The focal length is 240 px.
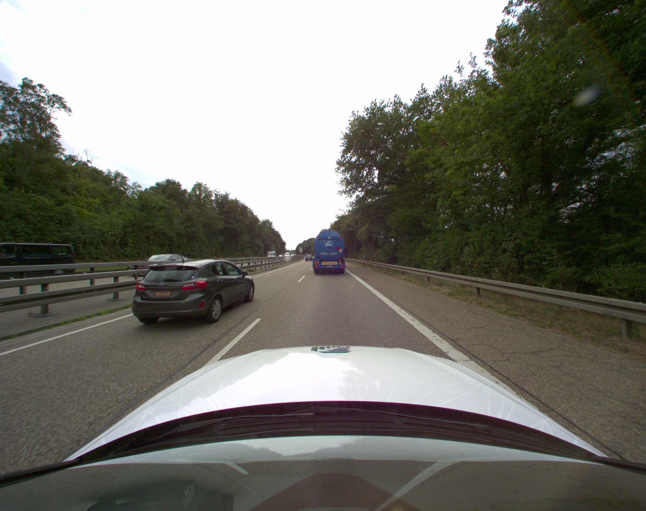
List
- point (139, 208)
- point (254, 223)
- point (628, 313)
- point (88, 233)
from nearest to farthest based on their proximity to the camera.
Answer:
1. point (628, 313)
2. point (88, 233)
3. point (139, 208)
4. point (254, 223)

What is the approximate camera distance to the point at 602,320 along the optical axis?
195 inches

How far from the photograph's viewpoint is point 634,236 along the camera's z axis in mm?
5750

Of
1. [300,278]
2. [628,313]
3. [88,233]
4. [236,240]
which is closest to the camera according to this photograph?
[628,313]

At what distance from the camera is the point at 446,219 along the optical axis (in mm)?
16224

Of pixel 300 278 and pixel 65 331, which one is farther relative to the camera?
pixel 300 278

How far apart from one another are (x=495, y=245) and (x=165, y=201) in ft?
125

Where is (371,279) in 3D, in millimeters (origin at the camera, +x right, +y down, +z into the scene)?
(2654, 1522, 14559)

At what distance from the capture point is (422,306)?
6976 mm

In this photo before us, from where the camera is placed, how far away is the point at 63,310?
647cm

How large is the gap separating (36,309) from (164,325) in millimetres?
5239

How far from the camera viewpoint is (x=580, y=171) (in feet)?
27.5

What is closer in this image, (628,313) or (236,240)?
(628,313)

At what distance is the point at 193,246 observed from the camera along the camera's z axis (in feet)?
142

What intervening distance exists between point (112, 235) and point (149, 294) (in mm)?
31429

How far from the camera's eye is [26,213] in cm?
1951

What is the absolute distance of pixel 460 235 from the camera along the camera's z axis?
14.2m

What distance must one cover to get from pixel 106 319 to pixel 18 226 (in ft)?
74.7

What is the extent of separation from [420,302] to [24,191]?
31.4 m

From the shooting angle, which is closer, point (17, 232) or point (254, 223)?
point (17, 232)

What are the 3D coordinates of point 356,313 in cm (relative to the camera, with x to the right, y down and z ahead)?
(75, 152, 626)

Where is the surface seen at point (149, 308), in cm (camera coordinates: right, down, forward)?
(-292, 87, 396)

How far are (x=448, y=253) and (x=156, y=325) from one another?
49.2 feet
